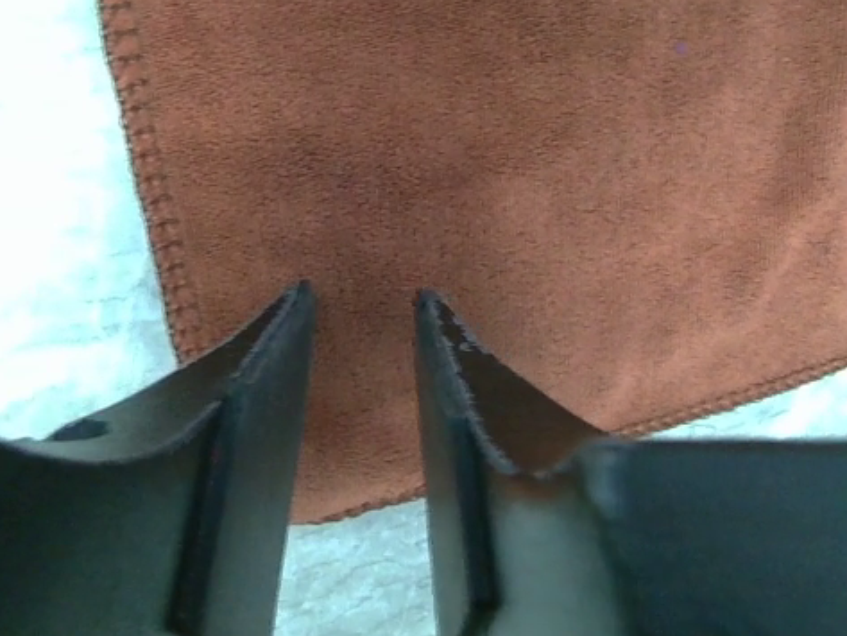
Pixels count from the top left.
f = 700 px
### Relative to the TCP, is the brown towel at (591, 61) off to the right?
yes

